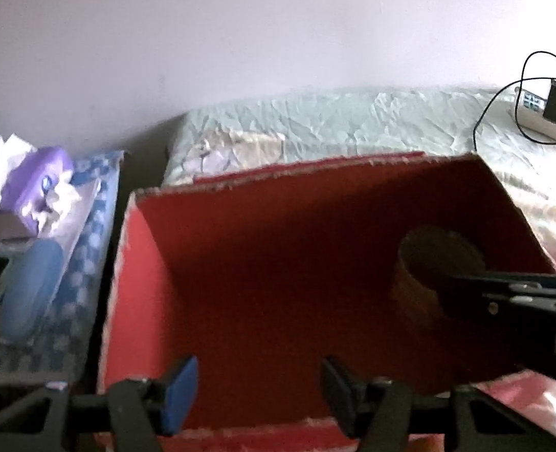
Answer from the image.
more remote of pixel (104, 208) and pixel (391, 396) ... Pixel (104, 208).
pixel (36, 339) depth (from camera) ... 363 mm.
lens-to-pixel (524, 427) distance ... 62 mm.
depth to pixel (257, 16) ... 558 mm.
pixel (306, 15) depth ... 561 mm.
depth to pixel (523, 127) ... 568 mm.
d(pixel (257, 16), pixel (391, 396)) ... 612 mm.
